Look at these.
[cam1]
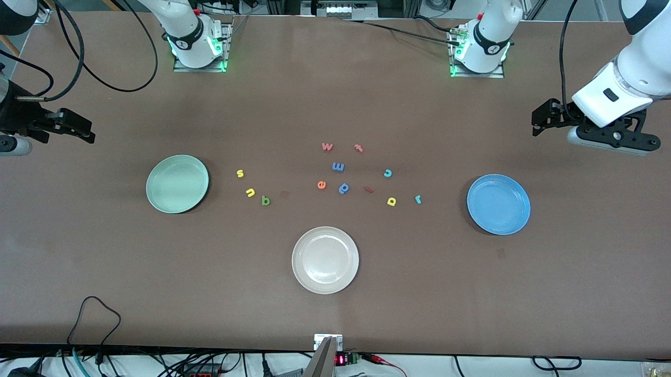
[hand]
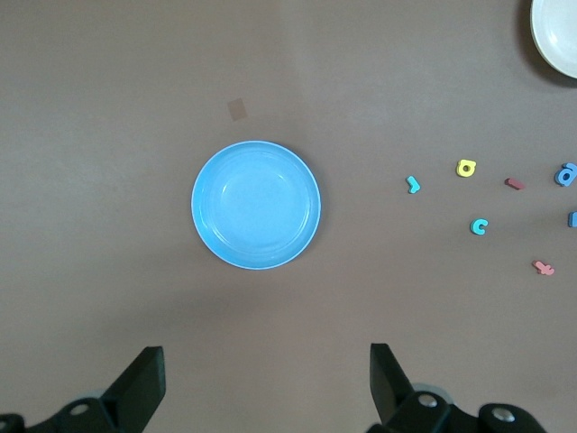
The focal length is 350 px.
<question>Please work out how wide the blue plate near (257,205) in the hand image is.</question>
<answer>7.8 inches</answer>
